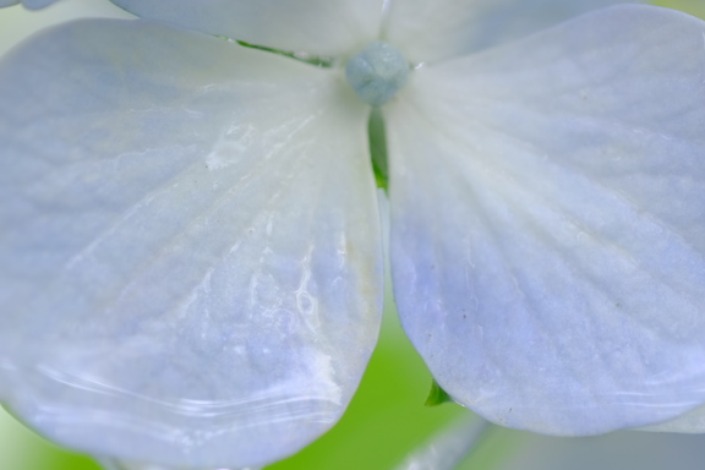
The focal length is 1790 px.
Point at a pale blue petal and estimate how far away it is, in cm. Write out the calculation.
Location: (163, 246)
Opposite edges: (5, 61), (324, 426)
Span in pixels = √((324 - 5)² + (426 - 61)²) = 485 px
Physical span ≈ 1.7 cm
Depth = focal length × physical span / span in pixels = 1790 × 1.7 / 485 = 6.3 cm
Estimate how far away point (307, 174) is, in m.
0.07
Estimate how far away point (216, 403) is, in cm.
6.3
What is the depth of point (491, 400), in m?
0.07
